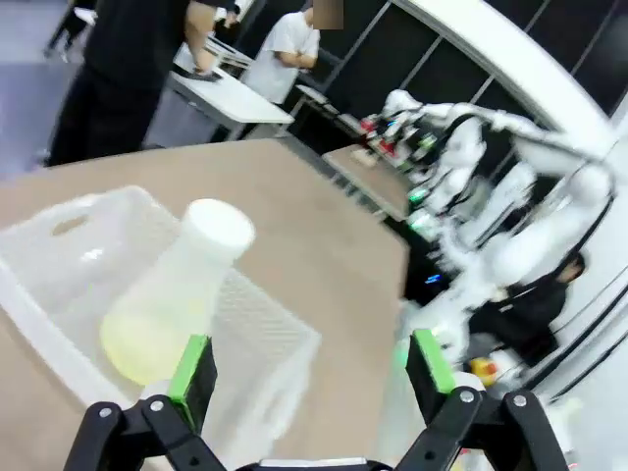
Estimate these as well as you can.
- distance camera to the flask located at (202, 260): 24.6 cm
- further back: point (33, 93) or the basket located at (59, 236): Point (33, 93)
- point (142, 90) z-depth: 100.7 cm
